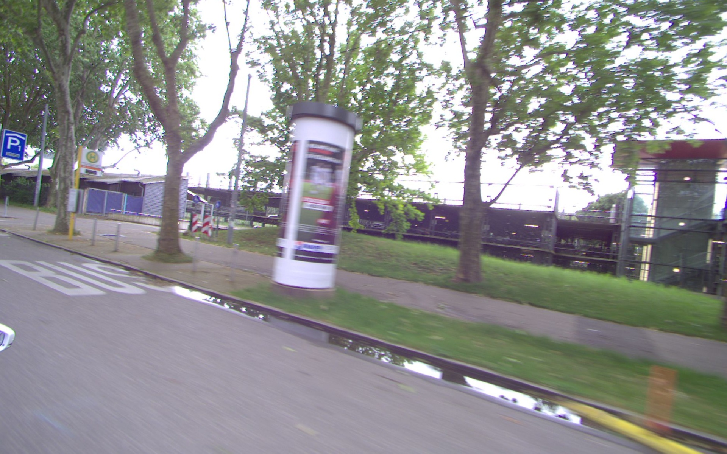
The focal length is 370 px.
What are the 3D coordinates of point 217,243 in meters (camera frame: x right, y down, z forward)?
(-7.67, 0.34, 19.42)

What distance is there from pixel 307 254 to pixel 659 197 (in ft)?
92.6

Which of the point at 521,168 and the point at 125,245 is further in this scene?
the point at 125,245

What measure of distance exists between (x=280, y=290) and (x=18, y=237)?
12085 mm

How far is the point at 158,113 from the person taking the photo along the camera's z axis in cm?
1119

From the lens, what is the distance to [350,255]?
1838 cm

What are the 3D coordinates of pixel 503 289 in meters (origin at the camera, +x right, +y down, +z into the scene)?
(4.72, 1.71, 12.74)

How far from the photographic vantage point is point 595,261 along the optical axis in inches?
1452

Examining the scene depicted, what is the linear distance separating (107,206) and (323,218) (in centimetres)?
3386

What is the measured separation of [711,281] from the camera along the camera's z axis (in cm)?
2314

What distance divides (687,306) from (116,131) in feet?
130

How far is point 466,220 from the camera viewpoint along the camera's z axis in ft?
44.3

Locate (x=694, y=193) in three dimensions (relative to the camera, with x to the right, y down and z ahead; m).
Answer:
(20.96, -2.67, 23.80)

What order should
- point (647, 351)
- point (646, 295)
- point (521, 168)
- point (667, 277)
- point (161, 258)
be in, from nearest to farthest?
1. point (647, 351)
2. point (161, 258)
3. point (521, 168)
4. point (646, 295)
5. point (667, 277)

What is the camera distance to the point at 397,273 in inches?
582

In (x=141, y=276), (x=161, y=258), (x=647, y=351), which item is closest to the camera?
(x=647, y=351)

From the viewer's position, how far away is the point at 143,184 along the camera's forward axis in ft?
117

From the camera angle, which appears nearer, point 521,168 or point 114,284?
point 114,284

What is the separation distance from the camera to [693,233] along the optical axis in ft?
81.7

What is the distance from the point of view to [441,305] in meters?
9.69

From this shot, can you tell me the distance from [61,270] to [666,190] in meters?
32.8

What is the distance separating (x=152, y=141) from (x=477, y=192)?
1479 inches

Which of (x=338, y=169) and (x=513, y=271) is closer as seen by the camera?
(x=338, y=169)
